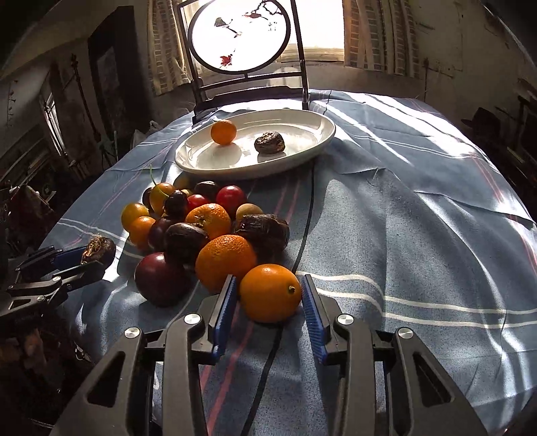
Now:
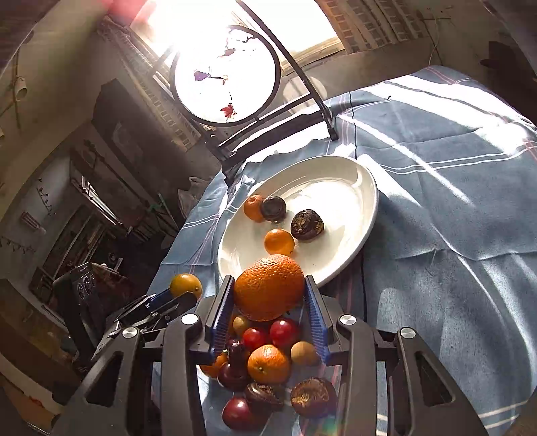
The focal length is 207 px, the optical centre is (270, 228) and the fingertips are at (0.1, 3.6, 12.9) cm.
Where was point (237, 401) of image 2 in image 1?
[157, 254]
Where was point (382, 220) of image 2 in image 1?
[333, 153]
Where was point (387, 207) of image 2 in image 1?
[339, 146]
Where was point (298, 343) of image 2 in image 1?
[244, 204]
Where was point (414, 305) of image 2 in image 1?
[357, 201]
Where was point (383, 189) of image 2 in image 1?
[339, 137]
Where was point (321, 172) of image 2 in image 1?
[289, 120]
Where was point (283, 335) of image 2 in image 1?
[230, 198]
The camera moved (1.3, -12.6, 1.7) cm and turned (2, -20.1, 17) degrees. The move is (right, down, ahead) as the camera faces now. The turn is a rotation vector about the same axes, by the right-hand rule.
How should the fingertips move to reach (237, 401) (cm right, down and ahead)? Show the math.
Same point in image 1: (157, 254)
Lens distortion: too large to triangulate
Depth by eye ≈ 14.7 cm
Right of the camera ≈ -3.1 cm
Down from the camera ≈ 16.8 cm
Offset = (right, down, depth) − fingertips = (-3.1, 16.8, 14.7) − (0.1, 3.6, 12.9) = (-3.2, 13.2, 1.8) cm
Between the fingers? no
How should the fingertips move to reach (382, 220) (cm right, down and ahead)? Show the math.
Same point in image 1: (333, 153)
Lens distortion: too large to triangulate
Depth by eye ≈ 22.1 cm
Right of the camera ≈ 13.4 cm
Down from the camera ≈ -1.0 cm
Offset = (right, down, depth) − fingertips = (13.4, -1.0, 22.1) − (0.1, 3.6, 12.9) = (13.3, -4.6, 9.2) cm
Between the fingers? no
